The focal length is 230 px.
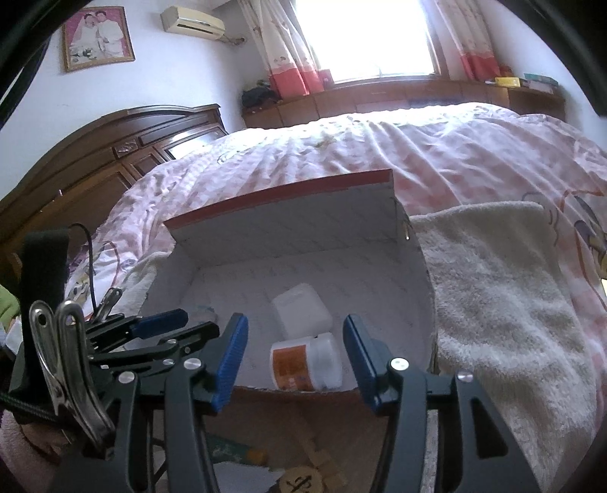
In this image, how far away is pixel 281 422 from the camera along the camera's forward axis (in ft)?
0.48

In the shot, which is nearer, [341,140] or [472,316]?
[472,316]

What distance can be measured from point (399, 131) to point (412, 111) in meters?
0.85

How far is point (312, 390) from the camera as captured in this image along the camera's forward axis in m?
0.13

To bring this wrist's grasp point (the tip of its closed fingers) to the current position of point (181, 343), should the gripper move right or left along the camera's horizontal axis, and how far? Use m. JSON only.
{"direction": "left", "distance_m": 0.083}

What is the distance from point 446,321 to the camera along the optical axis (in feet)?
0.52

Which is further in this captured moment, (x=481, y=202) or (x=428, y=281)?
(x=481, y=202)

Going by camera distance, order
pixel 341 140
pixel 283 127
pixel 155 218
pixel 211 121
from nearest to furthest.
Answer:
pixel 341 140 → pixel 155 218 → pixel 211 121 → pixel 283 127

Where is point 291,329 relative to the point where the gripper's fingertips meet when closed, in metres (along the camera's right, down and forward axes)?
(-0.002, 0.019, 0.051)

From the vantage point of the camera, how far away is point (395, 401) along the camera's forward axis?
62 millimetres

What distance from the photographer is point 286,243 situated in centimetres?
26.4

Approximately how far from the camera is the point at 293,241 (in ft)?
0.85

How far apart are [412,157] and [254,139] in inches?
38.37

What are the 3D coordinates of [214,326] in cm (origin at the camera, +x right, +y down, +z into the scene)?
(-6.5, 5.5, 17.8)

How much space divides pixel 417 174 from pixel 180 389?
0.37 meters

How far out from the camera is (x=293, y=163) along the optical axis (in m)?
0.43

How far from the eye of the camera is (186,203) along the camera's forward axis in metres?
0.51

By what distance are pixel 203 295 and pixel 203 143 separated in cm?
161.3

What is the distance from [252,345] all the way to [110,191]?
1.10 meters

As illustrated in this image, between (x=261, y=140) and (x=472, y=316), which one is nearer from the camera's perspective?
(x=472, y=316)

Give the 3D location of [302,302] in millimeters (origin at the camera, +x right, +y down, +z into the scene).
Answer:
(7, 36, 195)

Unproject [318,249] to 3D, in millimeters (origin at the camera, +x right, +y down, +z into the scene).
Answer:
(29, -12, 263)

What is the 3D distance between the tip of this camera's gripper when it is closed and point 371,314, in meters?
0.09

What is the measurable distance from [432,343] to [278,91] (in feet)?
8.61

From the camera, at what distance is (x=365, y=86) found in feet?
5.41

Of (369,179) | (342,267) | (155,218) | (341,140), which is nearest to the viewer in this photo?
(369,179)

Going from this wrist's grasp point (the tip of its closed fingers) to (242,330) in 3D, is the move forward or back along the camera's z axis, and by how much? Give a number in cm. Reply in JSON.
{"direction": "back", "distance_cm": 2.1}
